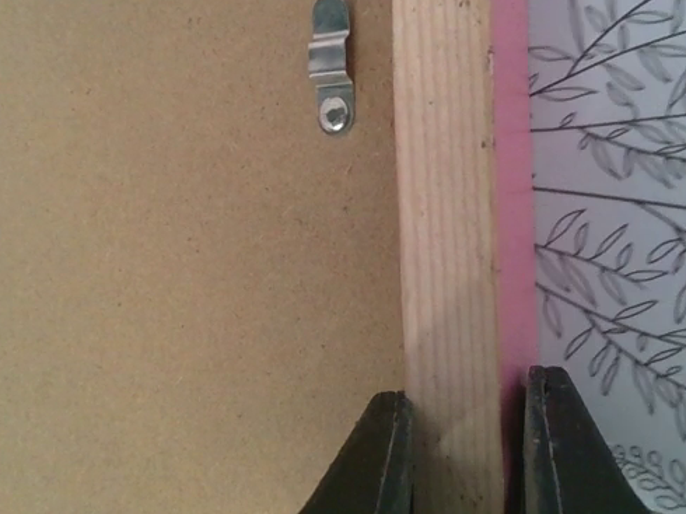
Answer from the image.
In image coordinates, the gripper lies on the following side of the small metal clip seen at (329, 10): right.
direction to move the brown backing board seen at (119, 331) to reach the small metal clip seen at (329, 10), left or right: right
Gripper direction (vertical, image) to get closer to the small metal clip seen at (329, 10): up.
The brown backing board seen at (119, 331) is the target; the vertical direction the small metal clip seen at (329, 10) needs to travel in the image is down.
